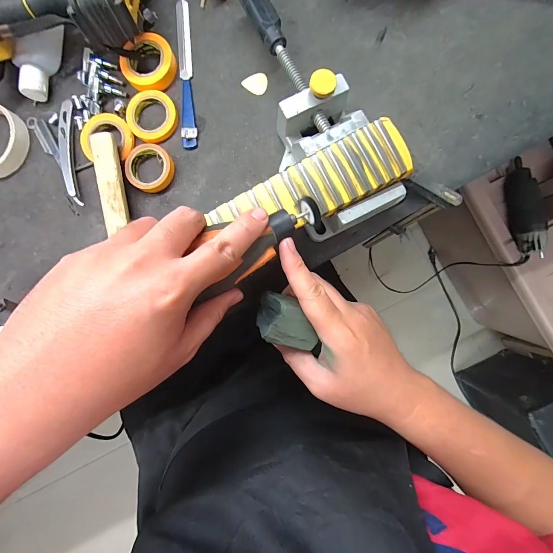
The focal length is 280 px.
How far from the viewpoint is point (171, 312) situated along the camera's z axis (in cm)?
16.1

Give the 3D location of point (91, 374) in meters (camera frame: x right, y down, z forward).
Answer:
(-0.096, 0.051, 0.147)

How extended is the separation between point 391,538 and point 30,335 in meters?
0.250

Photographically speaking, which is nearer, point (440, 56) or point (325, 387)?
point (325, 387)

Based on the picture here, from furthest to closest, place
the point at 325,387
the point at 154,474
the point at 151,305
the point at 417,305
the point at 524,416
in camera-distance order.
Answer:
the point at 417,305 → the point at 524,416 → the point at 154,474 → the point at 325,387 → the point at 151,305

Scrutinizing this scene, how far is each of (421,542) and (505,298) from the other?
1.021m

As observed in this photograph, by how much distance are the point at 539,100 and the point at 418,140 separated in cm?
13.0

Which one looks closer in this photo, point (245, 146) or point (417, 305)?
point (245, 146)

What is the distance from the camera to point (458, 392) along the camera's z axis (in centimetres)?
97.7

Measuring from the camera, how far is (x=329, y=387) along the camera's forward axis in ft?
0.804

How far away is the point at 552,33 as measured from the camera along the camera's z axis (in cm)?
30.1

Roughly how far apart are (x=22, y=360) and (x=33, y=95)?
1.138ft

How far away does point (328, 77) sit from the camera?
255 millimetres

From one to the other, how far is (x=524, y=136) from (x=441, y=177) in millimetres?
96

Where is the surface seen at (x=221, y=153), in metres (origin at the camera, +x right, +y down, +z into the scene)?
(-0.063, -0.141, 0.322)

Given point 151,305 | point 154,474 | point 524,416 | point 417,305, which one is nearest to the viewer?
point 151,305

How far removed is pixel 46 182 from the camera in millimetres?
338

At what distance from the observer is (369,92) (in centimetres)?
31.3

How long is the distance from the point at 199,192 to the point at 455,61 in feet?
1.043

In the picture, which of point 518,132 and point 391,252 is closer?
point 518,132

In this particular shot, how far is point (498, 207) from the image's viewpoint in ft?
2.189

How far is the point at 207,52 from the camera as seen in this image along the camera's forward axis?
1.085ft

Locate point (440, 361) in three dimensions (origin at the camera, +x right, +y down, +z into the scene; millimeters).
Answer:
(581, 302, 999)
